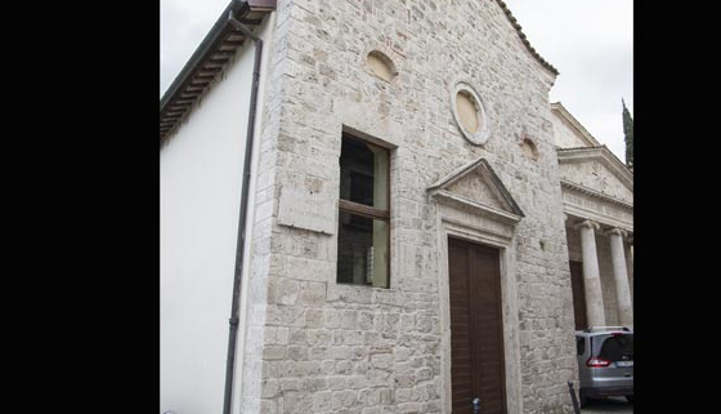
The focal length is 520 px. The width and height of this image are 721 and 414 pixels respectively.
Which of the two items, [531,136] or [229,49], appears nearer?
[229,49]

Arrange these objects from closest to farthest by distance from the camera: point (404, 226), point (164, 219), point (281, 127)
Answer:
point (281, 127) < point (404, 226) < point (164, 219)

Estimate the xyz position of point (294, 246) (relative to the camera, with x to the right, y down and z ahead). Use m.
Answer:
(-0.68, 0.41, 5.49)

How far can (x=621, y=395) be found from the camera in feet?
32.8

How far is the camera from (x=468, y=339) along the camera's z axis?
7309mm

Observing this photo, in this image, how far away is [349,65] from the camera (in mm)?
6514

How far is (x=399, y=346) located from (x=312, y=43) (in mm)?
3716

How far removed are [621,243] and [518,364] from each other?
27.1 ft

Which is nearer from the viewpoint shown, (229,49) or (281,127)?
(281,127)

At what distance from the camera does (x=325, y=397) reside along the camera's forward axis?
17.7 ft

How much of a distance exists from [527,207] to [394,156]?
344 cm

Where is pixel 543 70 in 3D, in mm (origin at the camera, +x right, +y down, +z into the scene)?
(3933, -2928, 10834)

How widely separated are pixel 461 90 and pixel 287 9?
11.5 ft

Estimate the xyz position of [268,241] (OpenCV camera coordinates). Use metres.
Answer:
(-0.92, 0.34, 5.36)

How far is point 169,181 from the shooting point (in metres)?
9.64

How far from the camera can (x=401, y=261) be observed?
658 cm

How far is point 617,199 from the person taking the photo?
14302 millimetres

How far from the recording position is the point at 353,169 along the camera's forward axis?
23.6 feet

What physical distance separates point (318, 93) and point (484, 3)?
5.13 metres

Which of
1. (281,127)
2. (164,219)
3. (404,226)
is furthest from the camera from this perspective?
(164,219)

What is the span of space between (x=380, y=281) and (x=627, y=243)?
11.8 meters

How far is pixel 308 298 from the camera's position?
5.48m

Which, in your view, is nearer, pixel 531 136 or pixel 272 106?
pixel 272 106
